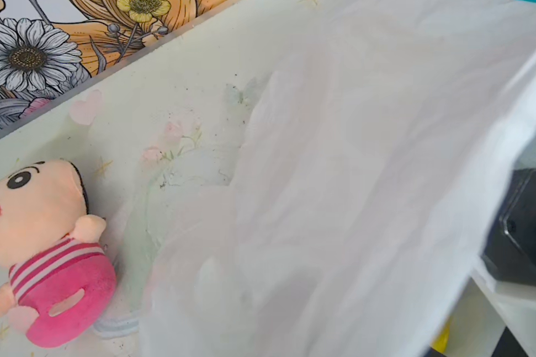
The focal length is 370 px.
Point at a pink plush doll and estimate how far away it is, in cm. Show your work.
Location: (34, 230)
Endpoints: (11, 174), (68, 340)
Size in the image = √((68 - 11)² + (340 - 174)²) = 176 px
Actual size ≈ 16.6 cm
Distance from the camera = focal length × actual size / size in the image = 370 × 16.6 / 176 = 34.9 cm
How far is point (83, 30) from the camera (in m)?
0.488
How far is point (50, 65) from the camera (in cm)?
51.2
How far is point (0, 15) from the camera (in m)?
0.433
